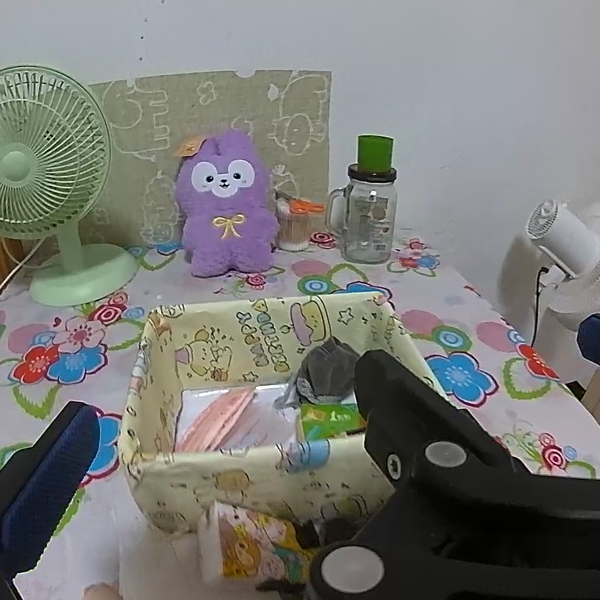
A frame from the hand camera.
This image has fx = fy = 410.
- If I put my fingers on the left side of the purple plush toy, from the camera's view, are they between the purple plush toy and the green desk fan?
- yes
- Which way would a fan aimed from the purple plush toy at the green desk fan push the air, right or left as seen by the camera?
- left
